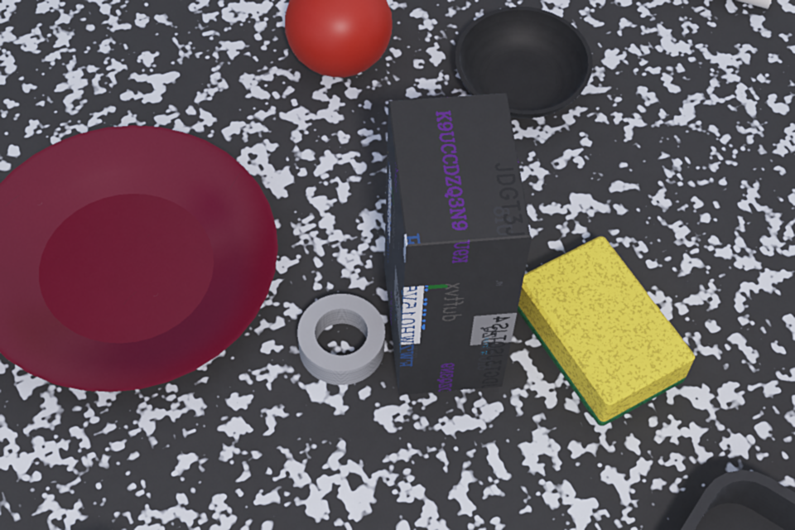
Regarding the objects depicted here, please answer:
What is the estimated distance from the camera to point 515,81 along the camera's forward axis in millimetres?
940

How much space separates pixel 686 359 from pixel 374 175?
9.43 inches

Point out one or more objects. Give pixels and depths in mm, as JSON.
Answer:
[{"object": "sponge", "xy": [603, 330], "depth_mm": 809}, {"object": "box", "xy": [453, 241], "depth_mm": 674}]

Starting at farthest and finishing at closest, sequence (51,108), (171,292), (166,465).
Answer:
(51,108) → (171,292) → (166,465)

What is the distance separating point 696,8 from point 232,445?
463 millimetres

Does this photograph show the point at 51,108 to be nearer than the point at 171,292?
No

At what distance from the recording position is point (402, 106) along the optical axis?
0.716m

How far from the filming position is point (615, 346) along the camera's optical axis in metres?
0.804

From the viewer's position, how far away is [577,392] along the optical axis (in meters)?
0.820

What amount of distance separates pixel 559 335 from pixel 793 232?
19.0 cm

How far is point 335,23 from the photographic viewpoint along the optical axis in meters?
0.889

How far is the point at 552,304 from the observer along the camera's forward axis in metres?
0.817

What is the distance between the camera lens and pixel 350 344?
2.750 feet

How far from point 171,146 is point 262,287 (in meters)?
0.125

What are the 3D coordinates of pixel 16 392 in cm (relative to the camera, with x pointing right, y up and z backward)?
(-22.8, -7.7, -81.7)

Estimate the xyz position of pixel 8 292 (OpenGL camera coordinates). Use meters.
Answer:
(-0.239, -0.017, -0.838)

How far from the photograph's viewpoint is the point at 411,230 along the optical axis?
67.7 centimetres

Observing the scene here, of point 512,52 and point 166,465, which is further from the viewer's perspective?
point 512,52
